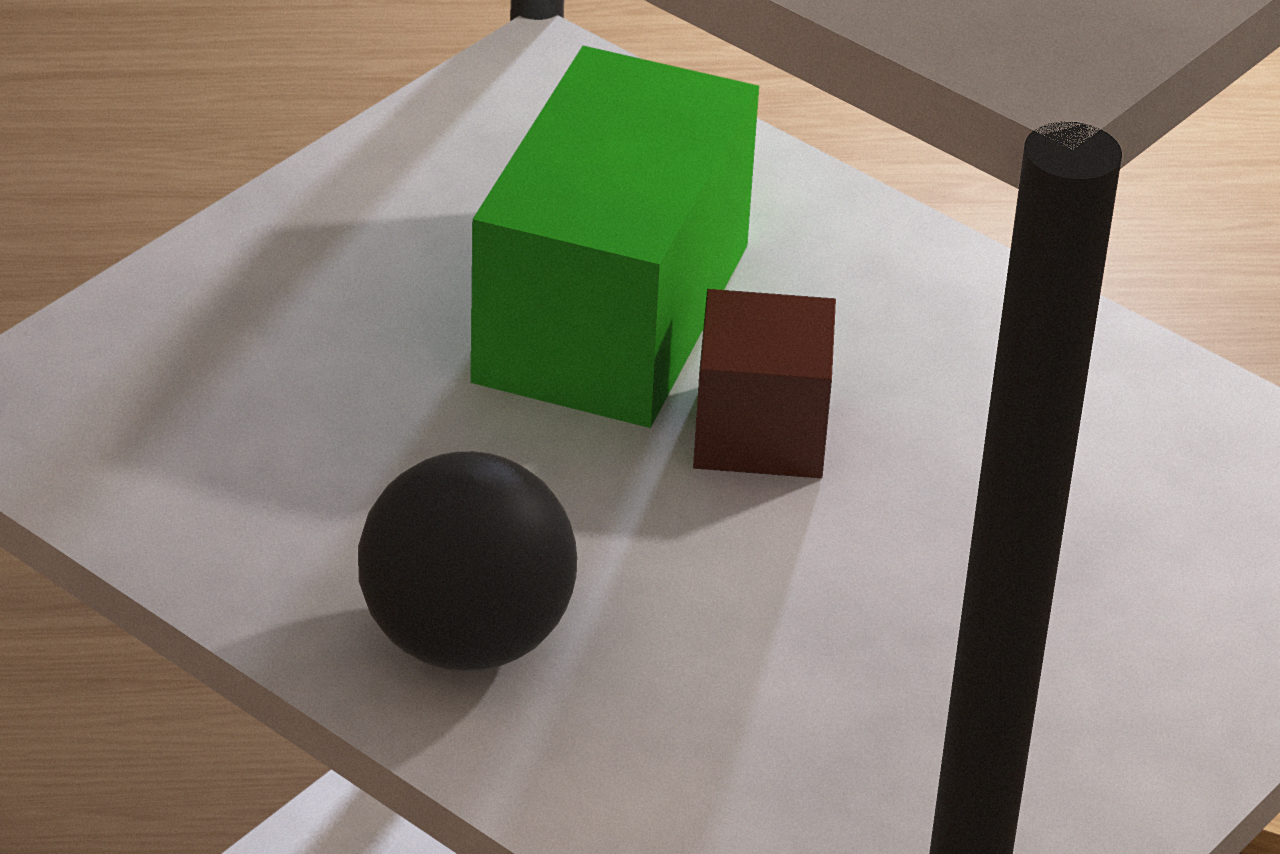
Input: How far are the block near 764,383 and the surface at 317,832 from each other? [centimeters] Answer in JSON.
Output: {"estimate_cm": 36}
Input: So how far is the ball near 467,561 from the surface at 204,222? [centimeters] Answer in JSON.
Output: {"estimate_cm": 22}
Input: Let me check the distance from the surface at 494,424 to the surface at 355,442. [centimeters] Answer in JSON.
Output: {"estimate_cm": 4}
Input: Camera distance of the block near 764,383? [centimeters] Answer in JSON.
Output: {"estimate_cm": 98}
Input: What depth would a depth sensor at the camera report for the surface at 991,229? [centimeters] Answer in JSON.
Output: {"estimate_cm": 158}
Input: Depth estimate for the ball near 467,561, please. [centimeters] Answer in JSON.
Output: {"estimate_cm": 90}
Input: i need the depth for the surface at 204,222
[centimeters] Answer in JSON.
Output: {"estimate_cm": 108}
